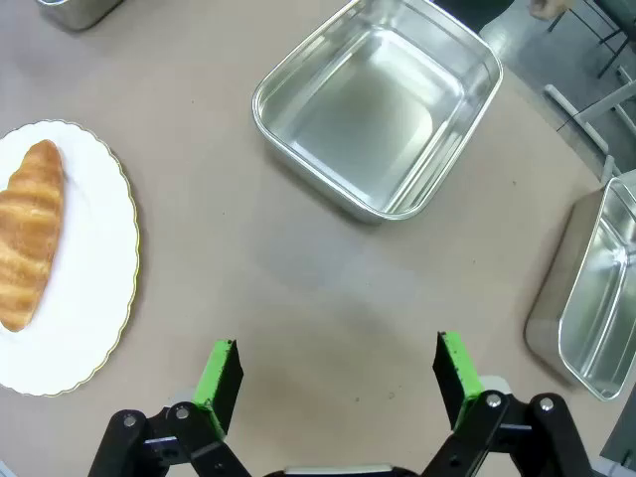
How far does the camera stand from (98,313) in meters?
0.218

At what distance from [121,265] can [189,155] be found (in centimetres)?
9.6

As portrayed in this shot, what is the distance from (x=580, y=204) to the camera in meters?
0.273

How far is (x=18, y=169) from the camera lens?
20.3cm

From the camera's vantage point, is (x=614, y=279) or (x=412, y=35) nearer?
(x=412, y=35)

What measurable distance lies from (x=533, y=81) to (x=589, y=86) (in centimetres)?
49.2

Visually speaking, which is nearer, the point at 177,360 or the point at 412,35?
the point at 177,360

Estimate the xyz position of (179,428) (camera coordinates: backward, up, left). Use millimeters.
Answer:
(-84, -50, 38)

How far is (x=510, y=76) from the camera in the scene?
136.5 cm

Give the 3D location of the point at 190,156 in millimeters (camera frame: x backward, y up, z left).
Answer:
(-253, 67, 97)

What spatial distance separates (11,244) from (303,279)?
215 mm

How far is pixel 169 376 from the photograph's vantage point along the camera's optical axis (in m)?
0.231

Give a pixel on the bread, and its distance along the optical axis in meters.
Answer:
(30, 234), 0.193 meters

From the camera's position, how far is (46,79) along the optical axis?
0.799 feet

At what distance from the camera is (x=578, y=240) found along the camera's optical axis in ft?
0.812

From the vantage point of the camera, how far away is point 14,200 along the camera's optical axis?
189 millimetres

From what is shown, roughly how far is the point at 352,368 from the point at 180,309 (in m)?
0.130

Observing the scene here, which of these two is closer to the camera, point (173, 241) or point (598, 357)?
point (173, 241)
